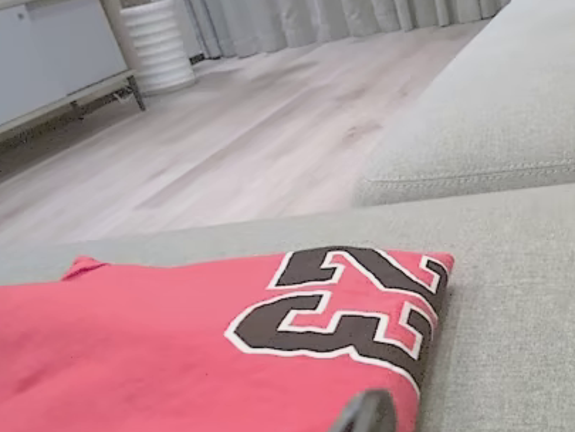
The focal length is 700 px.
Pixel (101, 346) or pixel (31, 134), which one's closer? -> pixel (101, 346)
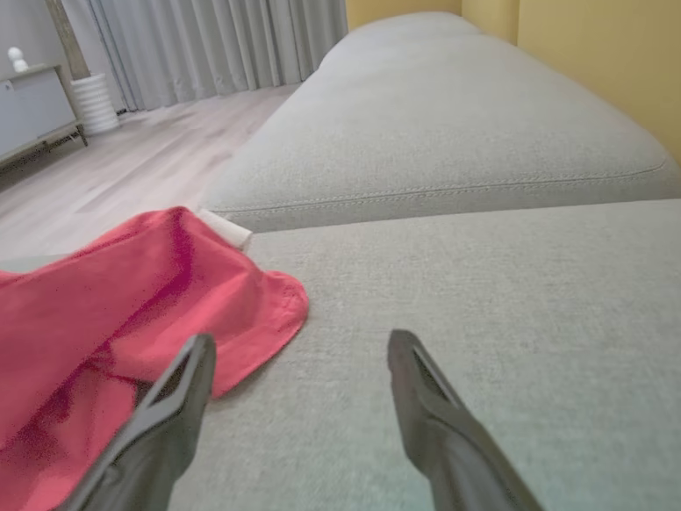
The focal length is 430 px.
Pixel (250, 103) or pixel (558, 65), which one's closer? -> pixel (558, 65)
